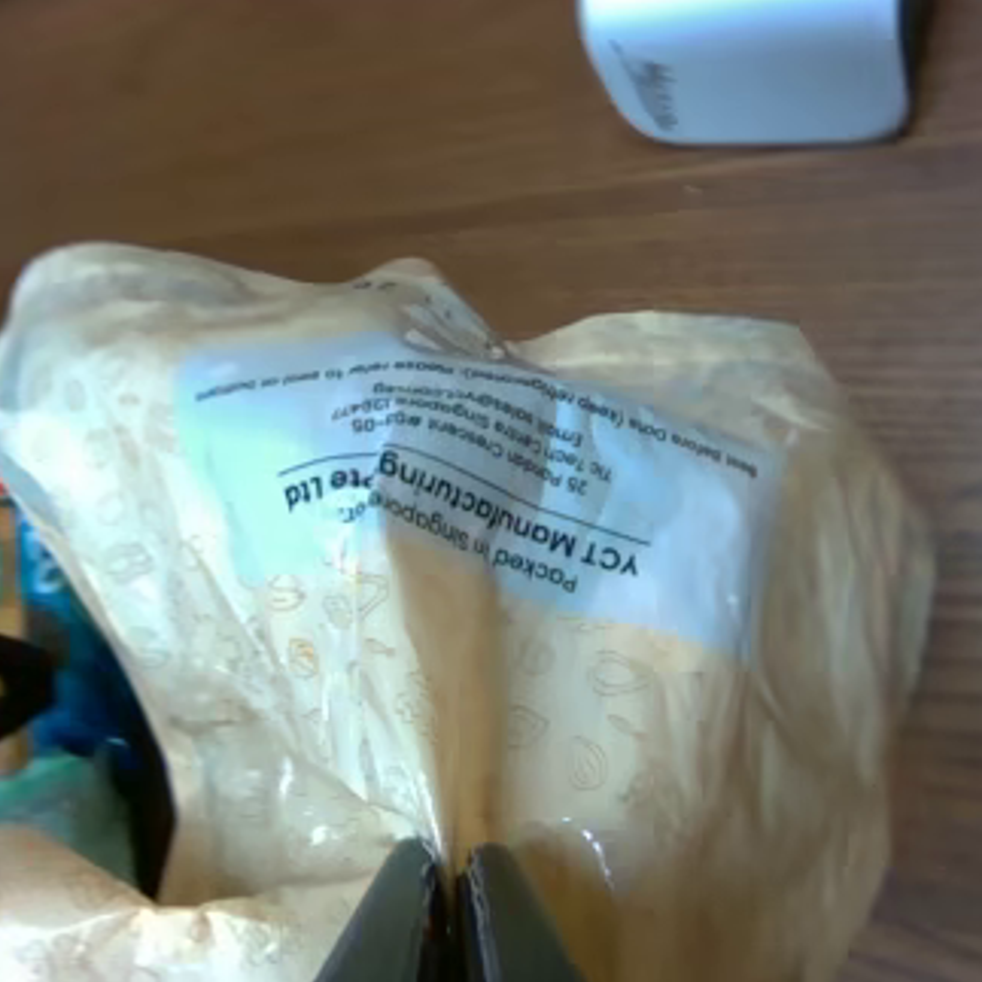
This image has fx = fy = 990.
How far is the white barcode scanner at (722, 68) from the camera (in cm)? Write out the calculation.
Actual size ≈ 8.8 cm
Edge pixels: (597, 68), (913, 68)
Size in the image = 913 - 597 = 316 px
Distance = focal length × actual size / size in the image = 990 × 8.8 / 316 = 27.6 cm
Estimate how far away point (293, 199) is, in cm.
42.4
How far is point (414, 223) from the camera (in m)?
0.386
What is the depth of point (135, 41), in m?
0.506
